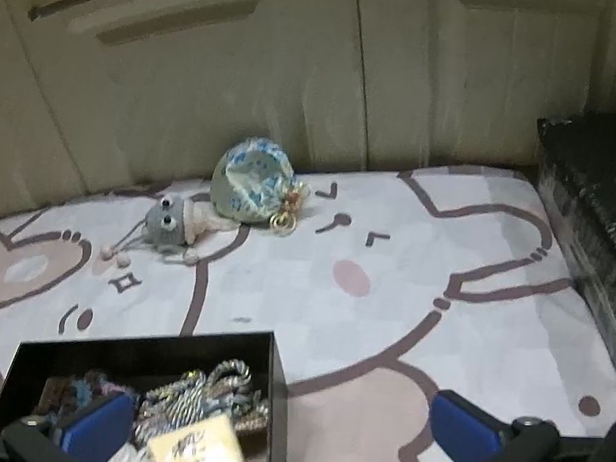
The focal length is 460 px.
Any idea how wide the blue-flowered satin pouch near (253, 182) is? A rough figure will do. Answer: I'd say 4 inches.
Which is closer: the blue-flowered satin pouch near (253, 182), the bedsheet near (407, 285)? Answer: It looks like the bedsheet is nearer.
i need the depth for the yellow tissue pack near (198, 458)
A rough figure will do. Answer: The camera is 10 inches from the yellow tissue pack near (198, 458).
